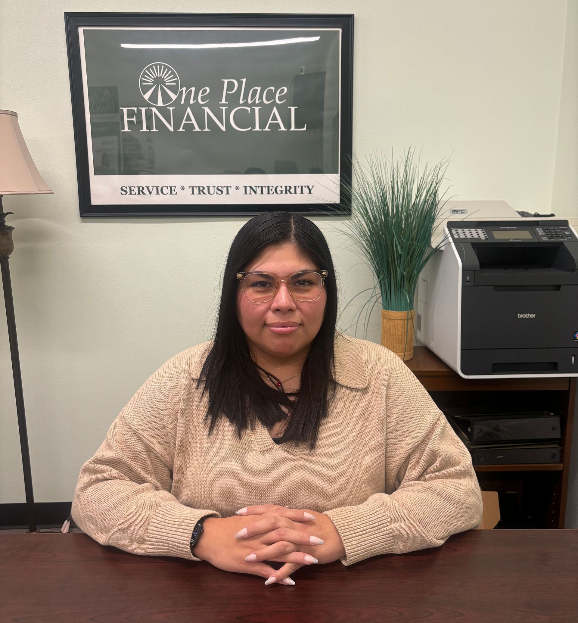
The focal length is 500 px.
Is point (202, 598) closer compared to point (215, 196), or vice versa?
point (202, 598)

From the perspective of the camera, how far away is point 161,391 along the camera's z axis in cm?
112

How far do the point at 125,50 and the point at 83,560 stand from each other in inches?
76.5

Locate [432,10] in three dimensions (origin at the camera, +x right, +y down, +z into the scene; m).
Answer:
(0.60, -1.26, 2.07)

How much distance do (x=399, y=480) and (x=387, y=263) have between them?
950 millimetres

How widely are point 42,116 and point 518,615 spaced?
2.31 m

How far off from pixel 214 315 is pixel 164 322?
0.23 m

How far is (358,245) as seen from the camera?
2.21 metres

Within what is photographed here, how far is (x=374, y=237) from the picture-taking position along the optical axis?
191 cm

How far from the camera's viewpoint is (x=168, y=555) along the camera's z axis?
2.85ft

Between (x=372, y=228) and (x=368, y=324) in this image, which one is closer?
(x=372, y=228)

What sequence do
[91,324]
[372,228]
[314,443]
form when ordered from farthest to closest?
1. [91,324]
2. [372,228]
3. [314,443]

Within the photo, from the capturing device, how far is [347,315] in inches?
90.5

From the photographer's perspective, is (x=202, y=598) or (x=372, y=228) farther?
(x=372, y=228)

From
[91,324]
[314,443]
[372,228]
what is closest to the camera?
[314,443]

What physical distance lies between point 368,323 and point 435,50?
1200 mm

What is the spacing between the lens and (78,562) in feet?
2.76

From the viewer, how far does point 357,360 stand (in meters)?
1.20

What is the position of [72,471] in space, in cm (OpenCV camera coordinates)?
(-103, 76, 235)

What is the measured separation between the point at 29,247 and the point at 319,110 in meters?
1.39

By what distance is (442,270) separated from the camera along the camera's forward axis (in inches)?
72.9

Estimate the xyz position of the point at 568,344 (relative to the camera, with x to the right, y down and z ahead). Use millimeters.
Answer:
(969, 113, 1722)

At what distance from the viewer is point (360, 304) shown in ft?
7.51
